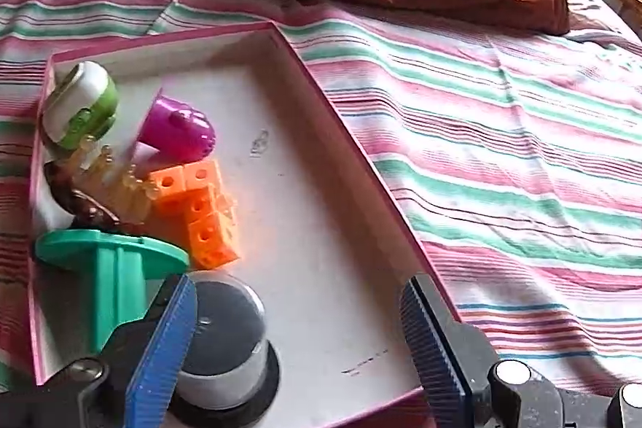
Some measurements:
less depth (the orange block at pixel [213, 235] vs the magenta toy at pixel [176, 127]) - The orange block.
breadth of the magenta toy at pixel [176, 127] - 45 millimetres.
